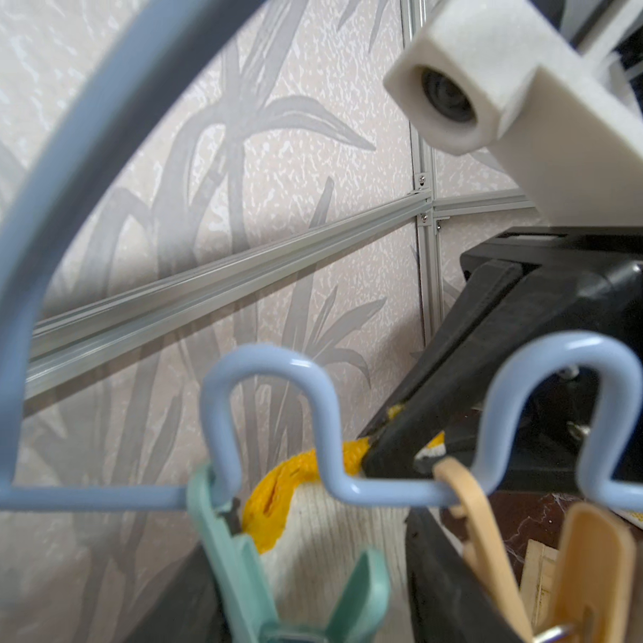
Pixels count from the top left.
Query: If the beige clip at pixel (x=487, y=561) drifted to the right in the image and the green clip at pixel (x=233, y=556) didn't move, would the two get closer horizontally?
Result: No
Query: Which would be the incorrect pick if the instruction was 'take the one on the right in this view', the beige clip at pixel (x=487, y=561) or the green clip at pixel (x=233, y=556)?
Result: The green clip
